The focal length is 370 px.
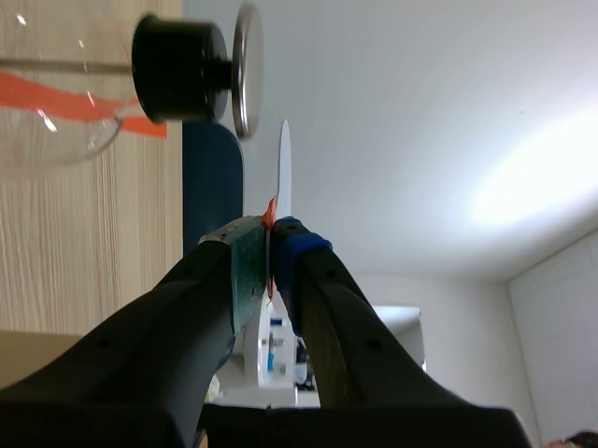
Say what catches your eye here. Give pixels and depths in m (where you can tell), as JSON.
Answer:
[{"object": "disc", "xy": [284, 163]}, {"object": "cap", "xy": [245, 70], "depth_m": 0.122}]

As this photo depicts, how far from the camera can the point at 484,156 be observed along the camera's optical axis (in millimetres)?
1393

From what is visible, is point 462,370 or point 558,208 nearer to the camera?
point 558,208

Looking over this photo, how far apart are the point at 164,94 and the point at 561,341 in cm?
252.4

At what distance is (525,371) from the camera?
7.577 ft

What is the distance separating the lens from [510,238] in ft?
6.516

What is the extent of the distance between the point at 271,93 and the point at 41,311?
1.026 meters

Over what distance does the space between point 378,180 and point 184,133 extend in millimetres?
1141

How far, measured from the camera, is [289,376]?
2388 millimetres

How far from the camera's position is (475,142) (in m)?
1.325

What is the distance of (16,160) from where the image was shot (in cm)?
22.0

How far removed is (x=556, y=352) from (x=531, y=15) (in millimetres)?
1920

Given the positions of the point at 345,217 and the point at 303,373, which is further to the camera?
the point at 303,373

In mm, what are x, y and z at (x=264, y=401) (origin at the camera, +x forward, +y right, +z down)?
(2132, -233, 1056)

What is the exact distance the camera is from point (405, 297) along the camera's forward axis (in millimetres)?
2561

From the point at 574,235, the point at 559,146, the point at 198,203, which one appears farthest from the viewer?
the point at 574,235

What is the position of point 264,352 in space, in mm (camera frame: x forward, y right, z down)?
(2294, -250, 820)

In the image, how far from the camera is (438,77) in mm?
1080
